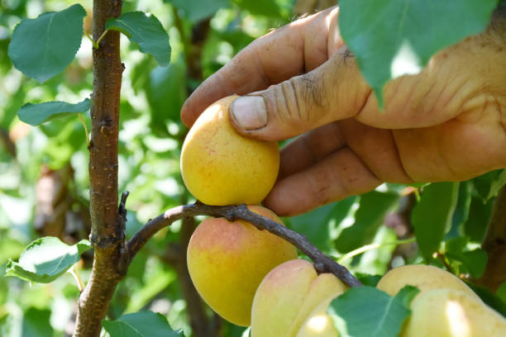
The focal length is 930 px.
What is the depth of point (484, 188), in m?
0.51
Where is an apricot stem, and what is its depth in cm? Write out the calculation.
Pixel: (246, 216)
Opposite edges: (150, 220), (360, 282)
Size in the image = sqrt((360 - 150)^2 + (282 - 220)^2) = 219 px
Physical size: about 9.8 cm
Depth = focal length * physical size / size in the image = 930 * 9.8 / 219 = 41.6 cm
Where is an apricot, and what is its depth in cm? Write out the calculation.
Pixel: (234, 263)
Opposite edges: (211, 307), (264, 208)
Size in the image = sqrt((264 - 211)^2 + (307 - 208)^2) = 112 px
Physical size: about 5.0 cm
Depth = focal length * physical size / size in the image = 930 * 5.0 / 112 = 41.5 cm
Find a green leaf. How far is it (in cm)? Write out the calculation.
Pixel: (46, 259)
Opposite edges: (6, 272), (90, 244)
Size in the image = sqrt((90 - 6)^2 + (272 - 244)^2) = 89 px
Physical size: about 4.0 cm
Depth = focal length * physical size / size in the image = 930 * 4.0 / 89 = 41.8 cm
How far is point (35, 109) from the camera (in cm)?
40.7
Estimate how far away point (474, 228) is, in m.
0.58
